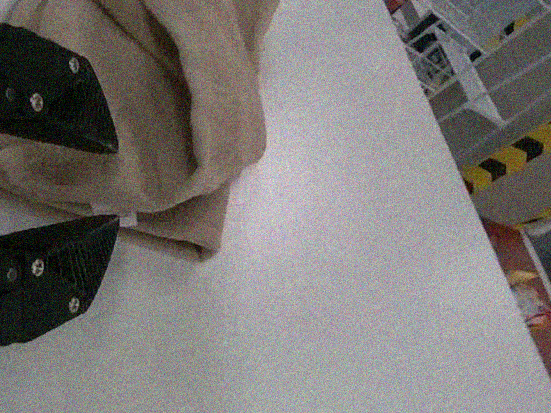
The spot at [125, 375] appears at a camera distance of 0.22 metres.
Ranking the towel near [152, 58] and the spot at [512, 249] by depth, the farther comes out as the spot at [512, 249].
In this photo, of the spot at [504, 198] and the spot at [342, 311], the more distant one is the spot at [504, 198].
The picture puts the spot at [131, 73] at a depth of 0.31 metres.
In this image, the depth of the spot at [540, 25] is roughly 2.18 metres.
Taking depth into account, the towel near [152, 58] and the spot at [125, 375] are 0.22 metres apart.
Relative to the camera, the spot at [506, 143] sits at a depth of 2.22 metres.
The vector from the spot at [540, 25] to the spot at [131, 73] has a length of 2.47 metres.
